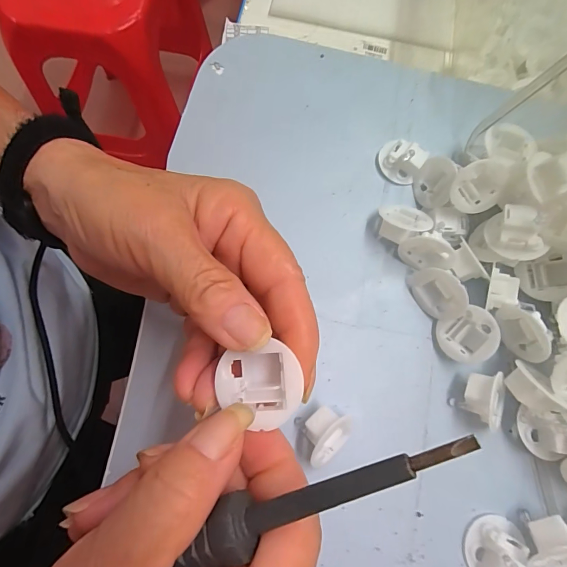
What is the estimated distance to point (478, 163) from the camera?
0.205m

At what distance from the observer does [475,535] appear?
0.215m

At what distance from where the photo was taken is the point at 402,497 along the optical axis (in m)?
0.217

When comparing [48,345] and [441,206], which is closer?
[441,206]

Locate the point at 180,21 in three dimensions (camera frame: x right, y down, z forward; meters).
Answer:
(-0.267, -0.682, 0.885)

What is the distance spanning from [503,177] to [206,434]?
0.209m

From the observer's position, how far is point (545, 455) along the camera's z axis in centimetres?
21.4

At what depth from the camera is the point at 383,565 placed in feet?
0.692

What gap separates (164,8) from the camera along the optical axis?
0.849 meters

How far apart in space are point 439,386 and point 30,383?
0.278m

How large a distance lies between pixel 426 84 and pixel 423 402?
0.224 metres

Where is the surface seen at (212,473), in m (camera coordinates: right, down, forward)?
(-0.022, 0.057, 0.119)

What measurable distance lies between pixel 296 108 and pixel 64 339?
26.6cm

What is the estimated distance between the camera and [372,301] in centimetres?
23.7

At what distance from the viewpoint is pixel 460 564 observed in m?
0.213

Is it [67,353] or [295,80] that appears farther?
[67,353]

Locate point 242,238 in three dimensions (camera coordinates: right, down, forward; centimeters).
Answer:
(-1.7, -1.9, 14.8)

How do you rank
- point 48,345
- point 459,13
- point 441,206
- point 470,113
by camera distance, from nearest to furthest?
1. point 441,206
2. point 470,113
3. point 48,345
4. point 459,13

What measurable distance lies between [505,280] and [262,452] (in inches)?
6.61

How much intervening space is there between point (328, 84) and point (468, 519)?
28.2 centimetres

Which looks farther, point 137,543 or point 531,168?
point 531,168

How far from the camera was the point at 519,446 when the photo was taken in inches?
8.94

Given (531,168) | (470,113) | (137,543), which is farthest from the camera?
(470,113)
